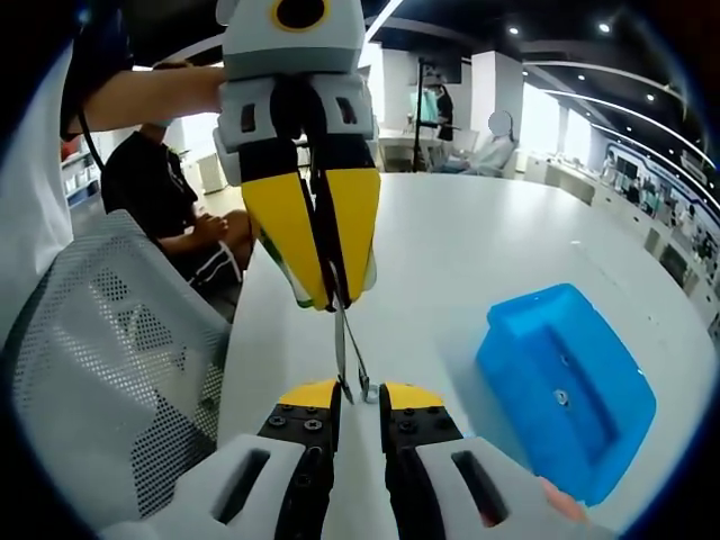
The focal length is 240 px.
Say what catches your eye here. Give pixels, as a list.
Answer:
- mesh chair (107, 360)

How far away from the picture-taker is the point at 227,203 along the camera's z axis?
8.861 ft

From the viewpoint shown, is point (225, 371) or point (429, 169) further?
point (429, 169)

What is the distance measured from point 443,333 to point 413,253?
0.429ft

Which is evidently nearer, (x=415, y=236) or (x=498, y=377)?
(x=498, y=377)

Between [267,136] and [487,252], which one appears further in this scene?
[487,252]

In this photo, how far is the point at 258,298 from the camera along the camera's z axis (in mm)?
237

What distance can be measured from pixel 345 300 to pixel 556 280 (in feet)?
1.078

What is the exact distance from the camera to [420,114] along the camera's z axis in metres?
1.496

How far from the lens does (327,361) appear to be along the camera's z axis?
17.8 cm

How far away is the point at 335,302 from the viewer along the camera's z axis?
7.6 cm

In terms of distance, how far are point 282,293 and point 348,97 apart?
0.654 feet

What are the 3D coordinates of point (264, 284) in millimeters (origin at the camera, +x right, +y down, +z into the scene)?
(-111, 10, 256)

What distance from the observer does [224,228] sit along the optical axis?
67.7 centimetres

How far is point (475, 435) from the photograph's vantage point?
123 mm

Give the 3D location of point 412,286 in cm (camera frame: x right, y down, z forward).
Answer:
(5.3, 1.2, 25.2)

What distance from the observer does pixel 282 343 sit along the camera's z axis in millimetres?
192

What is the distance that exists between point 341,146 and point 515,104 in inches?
186.42
